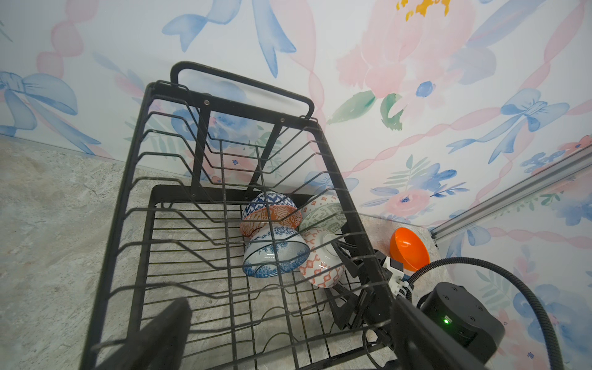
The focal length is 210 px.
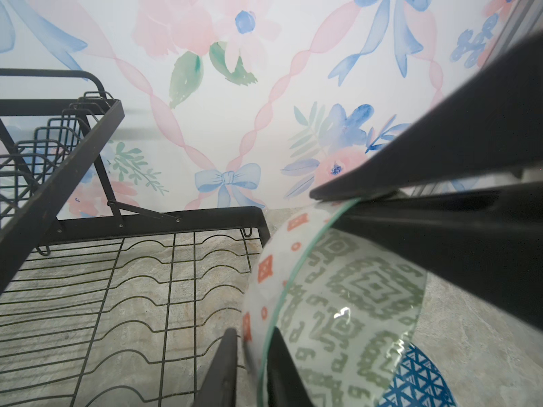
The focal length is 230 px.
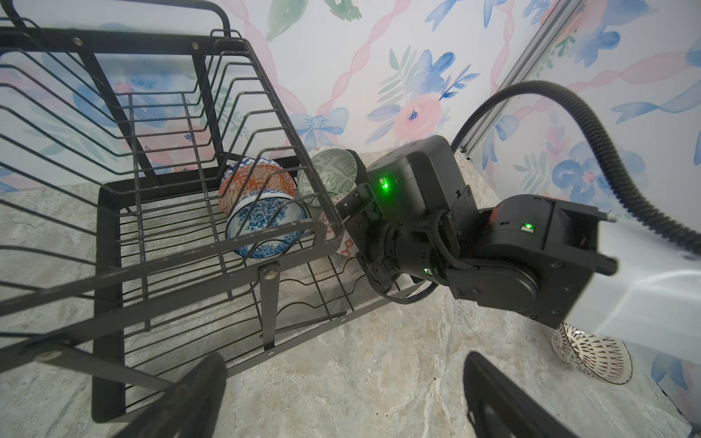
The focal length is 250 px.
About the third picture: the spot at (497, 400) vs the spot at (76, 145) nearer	the spot at (497, 400)
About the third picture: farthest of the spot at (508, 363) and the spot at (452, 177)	the spot at (508, 363)
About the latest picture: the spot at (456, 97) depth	62.1 cm
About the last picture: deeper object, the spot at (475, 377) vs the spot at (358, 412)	the spot at (358, 412)
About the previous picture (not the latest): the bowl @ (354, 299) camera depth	13.9 cm
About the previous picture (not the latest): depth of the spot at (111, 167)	41.3 cm
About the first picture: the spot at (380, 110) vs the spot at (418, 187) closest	the spot at (380, 110)
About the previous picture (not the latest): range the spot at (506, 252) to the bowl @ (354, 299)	10.1 cm
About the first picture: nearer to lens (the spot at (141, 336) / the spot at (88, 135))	the spot at (141, 336)
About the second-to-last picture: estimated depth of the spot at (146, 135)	40.0 cm
